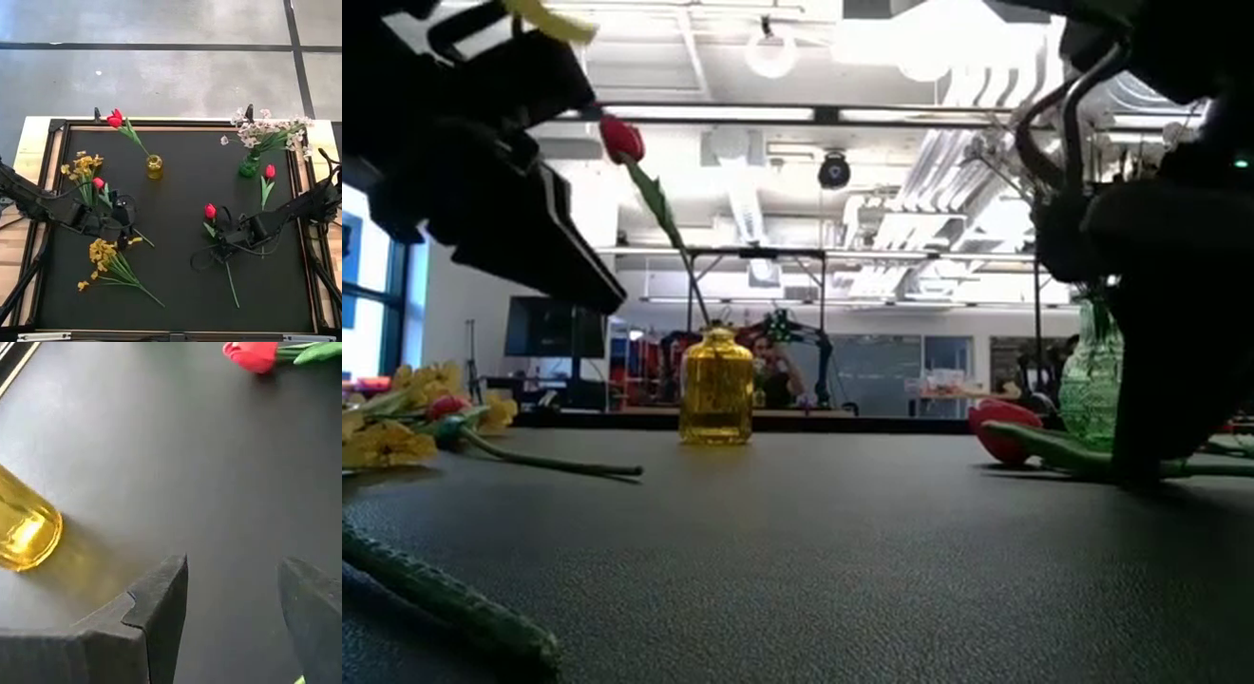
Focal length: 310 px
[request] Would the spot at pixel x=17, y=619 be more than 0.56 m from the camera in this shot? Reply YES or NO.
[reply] NO
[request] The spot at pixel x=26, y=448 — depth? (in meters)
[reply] 0.36
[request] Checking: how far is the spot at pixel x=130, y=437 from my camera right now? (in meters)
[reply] 0.31
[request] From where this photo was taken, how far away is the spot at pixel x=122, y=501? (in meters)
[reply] 0.27
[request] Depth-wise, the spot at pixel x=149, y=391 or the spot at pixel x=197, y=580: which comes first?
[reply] spot at pixel x=197, y=580
